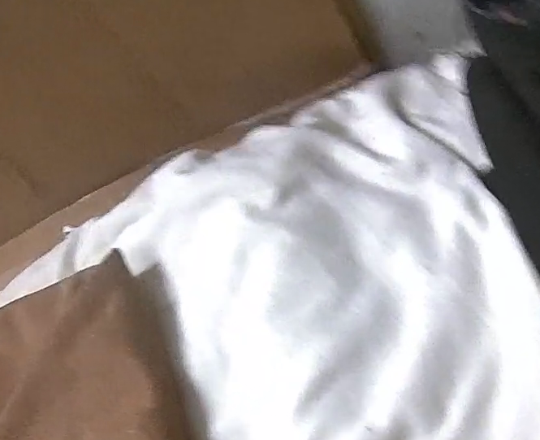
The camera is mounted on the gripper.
closer to camera (point <441, 251> vs point <130, 274>) = Point <441, 251>
point <160, 206> camera depth = 28.7 centimetres
point <212, 263> distance from viewpoint = 25.6 centimetres
distance from camera to point <187, 236> = 27.0 centimetres
camera-to-point <209, 327> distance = 24.1 centimetres
point <130, 274> to point <389, 207> straight line = 11.9 centimetres
